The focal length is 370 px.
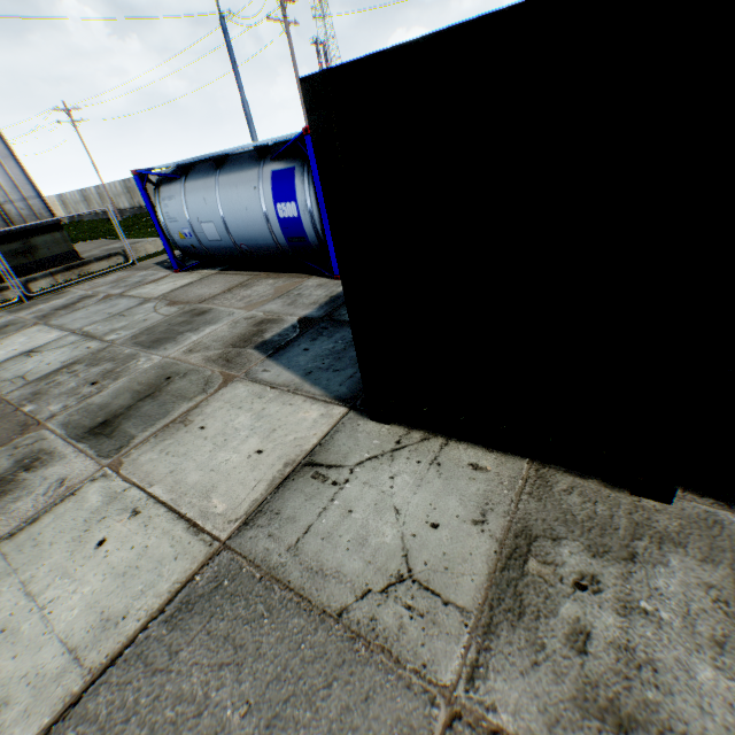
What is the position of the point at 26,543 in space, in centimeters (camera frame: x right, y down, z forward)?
(-310, 161, 335)

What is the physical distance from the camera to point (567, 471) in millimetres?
3051

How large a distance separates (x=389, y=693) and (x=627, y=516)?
6.53 ft

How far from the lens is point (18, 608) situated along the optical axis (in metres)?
2.82

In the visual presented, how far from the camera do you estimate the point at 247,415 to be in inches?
177

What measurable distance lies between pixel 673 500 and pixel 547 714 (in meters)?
1.76

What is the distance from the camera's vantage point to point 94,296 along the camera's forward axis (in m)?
11.1

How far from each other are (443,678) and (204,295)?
9.23m

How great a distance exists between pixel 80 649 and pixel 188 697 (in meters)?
0.95

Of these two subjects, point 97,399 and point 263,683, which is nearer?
point 263,683

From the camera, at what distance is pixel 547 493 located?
2.91 meters

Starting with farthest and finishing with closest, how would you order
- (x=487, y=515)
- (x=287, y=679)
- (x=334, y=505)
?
(x=334, y=505) → (x=487, y=515) → (x=287, y=679)

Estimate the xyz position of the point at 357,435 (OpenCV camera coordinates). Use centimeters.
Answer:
(-10, 72, 385)

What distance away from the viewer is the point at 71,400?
5.61 metres

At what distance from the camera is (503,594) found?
7.70ft

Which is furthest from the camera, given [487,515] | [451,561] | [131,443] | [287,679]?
[131,443]

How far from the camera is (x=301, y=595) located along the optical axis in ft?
8.36

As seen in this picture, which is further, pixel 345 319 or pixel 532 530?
pixel 345 319

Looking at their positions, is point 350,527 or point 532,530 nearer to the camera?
point 532,530

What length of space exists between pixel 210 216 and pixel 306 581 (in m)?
9.80

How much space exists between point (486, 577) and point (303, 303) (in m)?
6.16

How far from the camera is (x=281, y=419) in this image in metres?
4.31

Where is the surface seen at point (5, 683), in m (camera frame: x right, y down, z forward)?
(-2.35, 2.05, 2.38)
